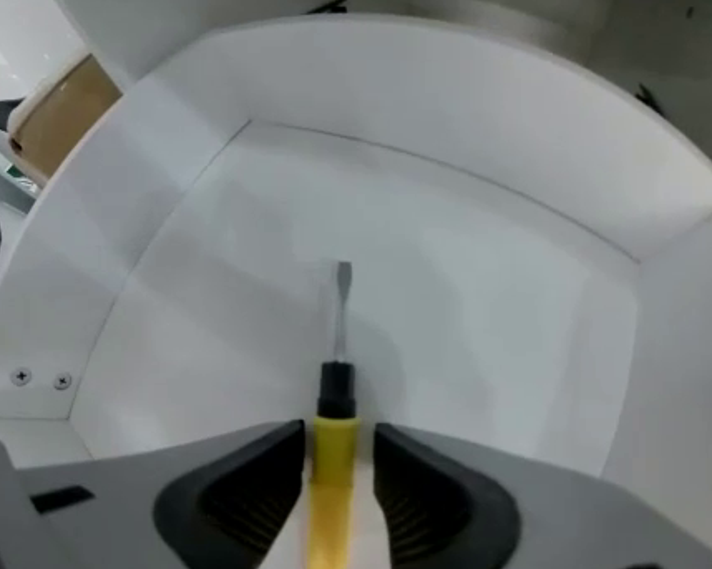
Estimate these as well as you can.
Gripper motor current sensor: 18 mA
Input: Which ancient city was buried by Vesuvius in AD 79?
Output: Pompeii
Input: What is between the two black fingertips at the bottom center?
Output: A screwdriver with a yellow handle
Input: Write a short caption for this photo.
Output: A gripper holds a yellow-handled screwdriver over an empty white drawer.
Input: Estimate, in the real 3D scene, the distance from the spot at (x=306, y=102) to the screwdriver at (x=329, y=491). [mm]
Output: 223 mm
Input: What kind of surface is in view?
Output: It is a smooth, plain white surface enclosed by raised white sides.
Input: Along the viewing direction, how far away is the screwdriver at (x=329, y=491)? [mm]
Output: 93 mm
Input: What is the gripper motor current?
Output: 18 mA
